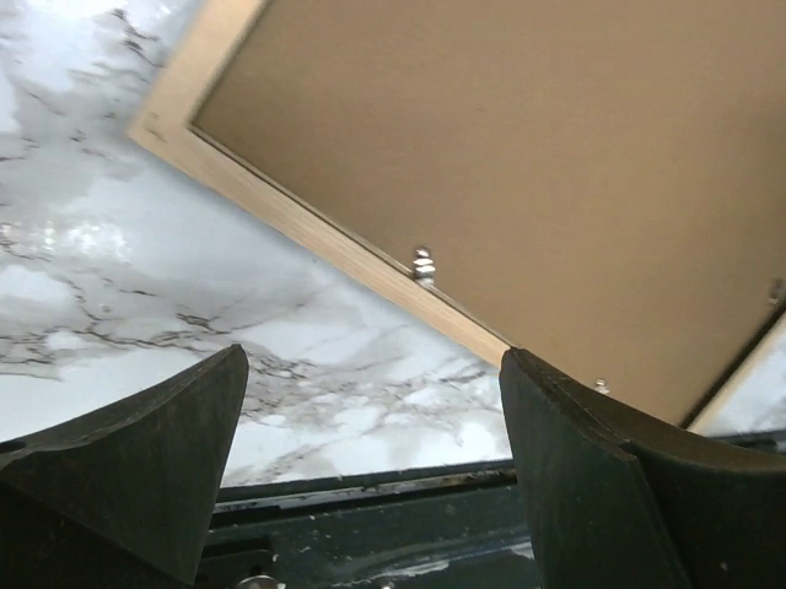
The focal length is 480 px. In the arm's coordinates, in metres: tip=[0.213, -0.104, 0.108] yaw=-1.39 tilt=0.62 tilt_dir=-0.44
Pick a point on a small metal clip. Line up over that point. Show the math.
Small metal clip: pixel (424, 269)
Where the gripper would land: (306, 269)
Error right in the picture ≈ 0.056 m
Error up in the picture ≈ -0.002 m
Picture right, in the arm's axes = (cos(yaw), sin(yaw)) = (cos(-1.39), sin(-1.39)) = (0.180, -0.984)
Picture up, in the arm's axes = (-sin(yaw), cos(yaw)) = (0.984, 0.180)
Move = error right × picture right + error up × picture up = 0.056 × (0.180, -0.984) + (-0.002) × (0.984, 0.180) = (0.008, -0.055) m
New position = tip + move = (0.213, -0.104) + (0.008, -0.055) = (0.221, -0.159) m
Distance to move = √(0.008² + (-0.055)²) = 0.056 m
Lined up to begin with (within 0.02 m)? 0.056 ≥ 0.02, so no
